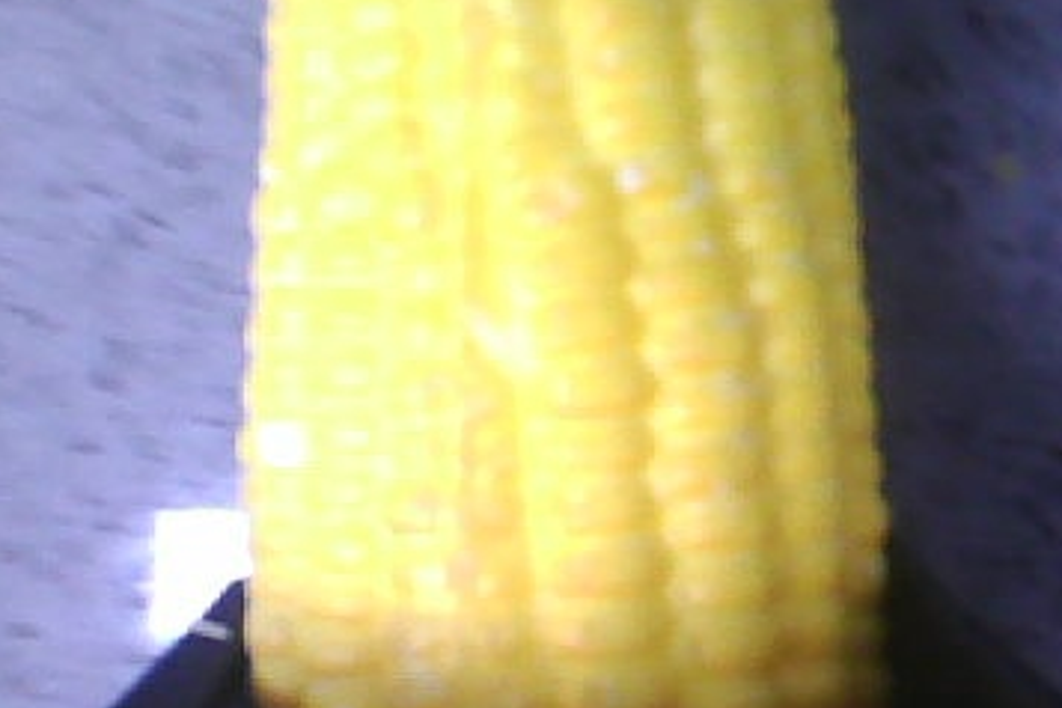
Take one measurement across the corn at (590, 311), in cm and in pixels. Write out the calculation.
Real size ≈ 4.3 cm
Edge pixels: (251, 318), (864, 307)
Apparent size = √((864 - 251)² + (318 - 307)²) = 613 px
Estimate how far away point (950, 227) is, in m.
0.142
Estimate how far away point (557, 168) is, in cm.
9.2
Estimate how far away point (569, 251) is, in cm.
9.1
